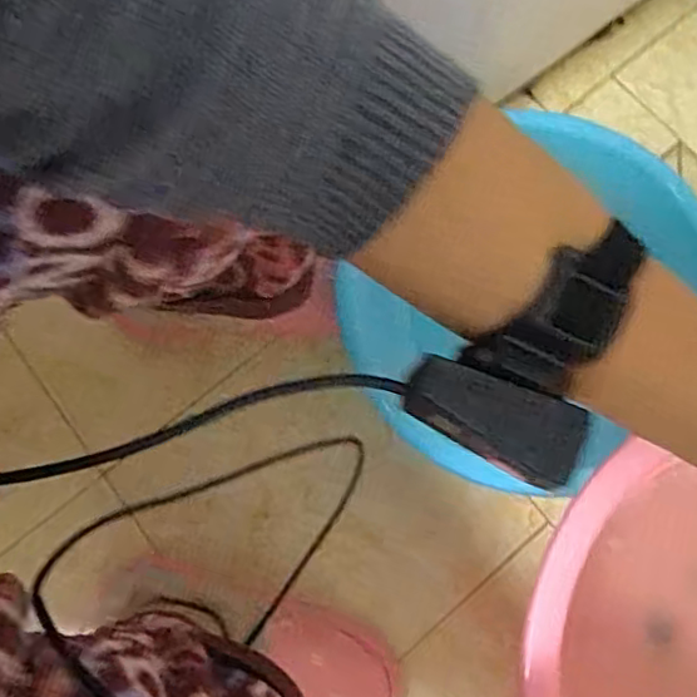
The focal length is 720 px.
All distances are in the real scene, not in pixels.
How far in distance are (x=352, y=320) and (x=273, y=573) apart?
25.0 cm

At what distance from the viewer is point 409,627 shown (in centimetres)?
70.6

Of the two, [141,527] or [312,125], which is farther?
[141,527]

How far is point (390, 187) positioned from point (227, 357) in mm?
524

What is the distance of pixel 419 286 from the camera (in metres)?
0.277

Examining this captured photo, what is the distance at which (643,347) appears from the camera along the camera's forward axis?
11.49 inches

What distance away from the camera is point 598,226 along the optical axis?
0.894ft

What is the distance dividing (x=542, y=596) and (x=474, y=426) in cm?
28.1

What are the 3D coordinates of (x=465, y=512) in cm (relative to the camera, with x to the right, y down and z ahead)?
(11.3, 15.6, 72.1)

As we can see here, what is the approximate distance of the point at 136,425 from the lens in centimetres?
75.3

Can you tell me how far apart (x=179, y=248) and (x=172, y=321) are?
407 mm

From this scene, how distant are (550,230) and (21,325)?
619 mm

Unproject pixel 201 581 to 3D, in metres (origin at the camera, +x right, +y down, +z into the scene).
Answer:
(-0.138, 0.216, 0.702)

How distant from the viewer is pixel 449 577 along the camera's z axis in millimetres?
715

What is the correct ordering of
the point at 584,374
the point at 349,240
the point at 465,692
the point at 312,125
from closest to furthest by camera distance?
the point at 312,125, the point at 349,240, the point at 584,374, the point at 465,692

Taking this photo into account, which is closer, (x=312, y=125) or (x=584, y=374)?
(x=312, y=125)

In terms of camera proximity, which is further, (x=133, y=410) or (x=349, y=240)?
(x=133, y=410)

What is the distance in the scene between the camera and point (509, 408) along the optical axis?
0.285 metres

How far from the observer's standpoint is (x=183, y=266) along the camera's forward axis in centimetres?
34.5

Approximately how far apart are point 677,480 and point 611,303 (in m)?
0.519

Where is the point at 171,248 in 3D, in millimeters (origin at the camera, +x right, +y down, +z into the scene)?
(-84, -48, 340)

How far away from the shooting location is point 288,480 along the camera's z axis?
2.418 ft

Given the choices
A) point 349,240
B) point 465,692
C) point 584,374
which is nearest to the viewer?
point 349,240
